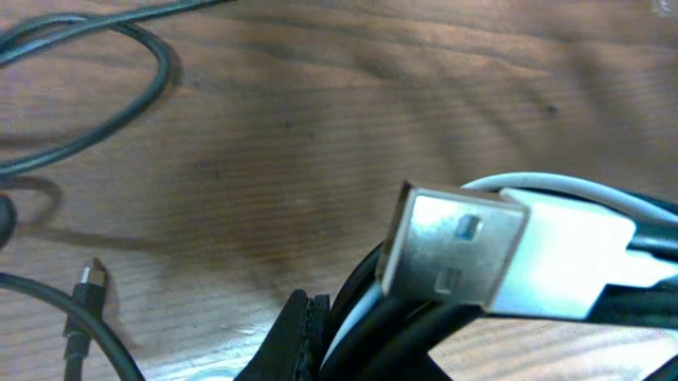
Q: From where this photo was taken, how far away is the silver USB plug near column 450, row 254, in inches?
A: 2.1
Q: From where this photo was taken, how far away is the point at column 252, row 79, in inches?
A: 6.2
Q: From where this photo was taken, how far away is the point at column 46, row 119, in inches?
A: 5.3
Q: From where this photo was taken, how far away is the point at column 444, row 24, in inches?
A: 7.3
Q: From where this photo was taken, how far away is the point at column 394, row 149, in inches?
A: 6.8
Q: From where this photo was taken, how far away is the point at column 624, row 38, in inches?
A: 8.8
